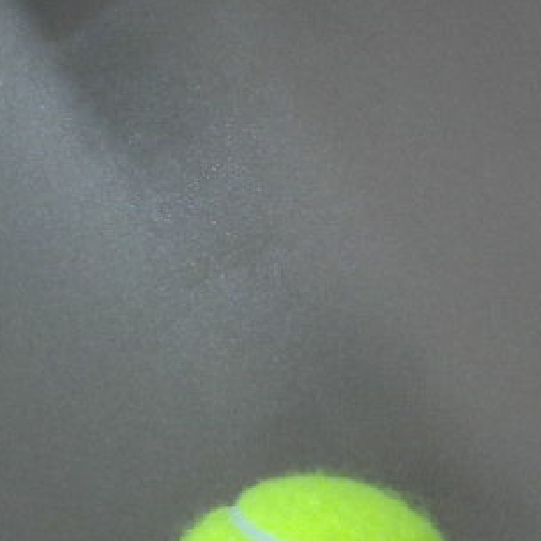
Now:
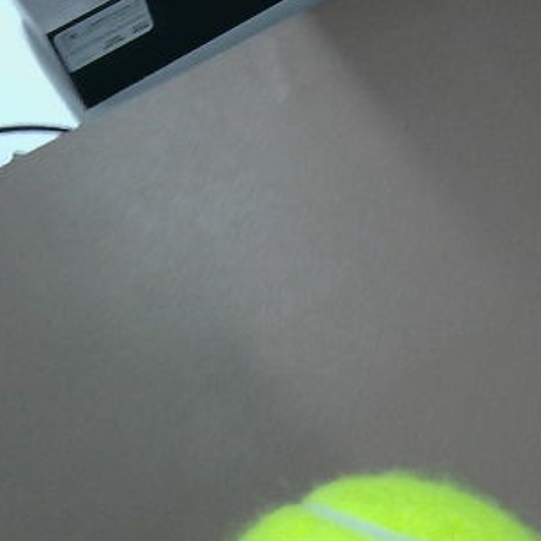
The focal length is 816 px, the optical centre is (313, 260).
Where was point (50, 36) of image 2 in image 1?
out of view
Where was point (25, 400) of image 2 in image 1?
out of view
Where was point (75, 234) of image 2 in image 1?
out of view
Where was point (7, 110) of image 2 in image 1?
out of view
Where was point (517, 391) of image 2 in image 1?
out of view
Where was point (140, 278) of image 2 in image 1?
out of view
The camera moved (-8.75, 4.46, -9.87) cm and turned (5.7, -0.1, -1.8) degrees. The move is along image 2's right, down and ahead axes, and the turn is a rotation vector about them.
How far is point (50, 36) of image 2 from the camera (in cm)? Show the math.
Match in image 1: out of view, so can't triangulate
Estimated depth ≈ 39.7 cm
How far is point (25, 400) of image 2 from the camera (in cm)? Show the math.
Match in image 1: out of view, so can't triangulate
Estimated depth ≈ 29.9 cm
